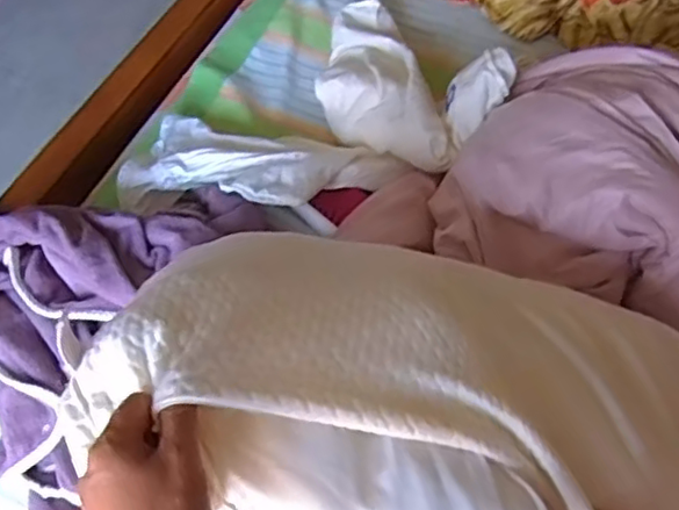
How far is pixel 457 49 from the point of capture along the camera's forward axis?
1058mm

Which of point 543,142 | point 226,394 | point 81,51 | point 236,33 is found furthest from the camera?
point 81,51

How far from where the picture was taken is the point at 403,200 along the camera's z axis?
83.7cm

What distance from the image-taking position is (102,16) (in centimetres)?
212.6

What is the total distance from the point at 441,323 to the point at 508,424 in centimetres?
8.2

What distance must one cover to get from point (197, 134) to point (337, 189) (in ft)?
0.680

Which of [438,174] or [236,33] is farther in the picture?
[236,33]

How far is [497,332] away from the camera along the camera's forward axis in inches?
20.63

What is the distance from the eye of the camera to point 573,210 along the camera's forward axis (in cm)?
64.6

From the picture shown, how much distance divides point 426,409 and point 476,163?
312mm

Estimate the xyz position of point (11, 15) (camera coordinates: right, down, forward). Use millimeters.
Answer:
(-954, -695, 2075)

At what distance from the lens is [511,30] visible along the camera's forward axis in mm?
1046

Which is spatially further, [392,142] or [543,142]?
[392,142]

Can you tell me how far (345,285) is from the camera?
20.40 inches

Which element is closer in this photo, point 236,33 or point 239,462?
point 239,462

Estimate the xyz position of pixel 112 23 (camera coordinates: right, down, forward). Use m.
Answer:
(-0.682, -0.693, 2.132)

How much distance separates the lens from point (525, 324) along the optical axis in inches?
21.61

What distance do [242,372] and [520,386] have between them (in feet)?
0.671

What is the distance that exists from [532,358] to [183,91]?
0.696 metres

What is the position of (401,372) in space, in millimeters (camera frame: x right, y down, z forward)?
(41, 77, 465)

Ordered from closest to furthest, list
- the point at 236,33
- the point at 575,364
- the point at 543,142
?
the point at 575,364, the point at 543,142, the point at 236,33

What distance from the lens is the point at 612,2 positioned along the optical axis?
1031mm

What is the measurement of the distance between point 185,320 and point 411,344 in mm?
152
